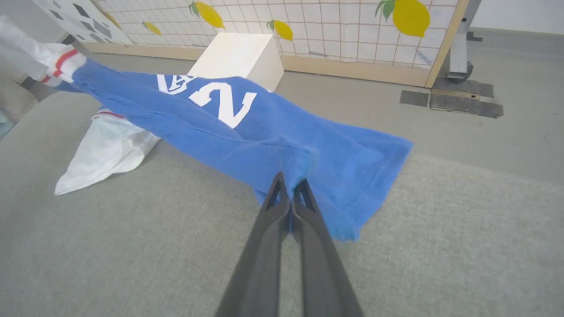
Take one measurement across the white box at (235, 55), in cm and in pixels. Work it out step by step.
True size ≈ 26.6 cm
Edge pixels: (204, 50), (282, 64)
Size in pixels = √((282 - 204)² + (64 - 50)²) = 79 px
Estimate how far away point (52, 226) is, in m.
0.229
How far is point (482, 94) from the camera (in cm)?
57.1
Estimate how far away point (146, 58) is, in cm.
110.6
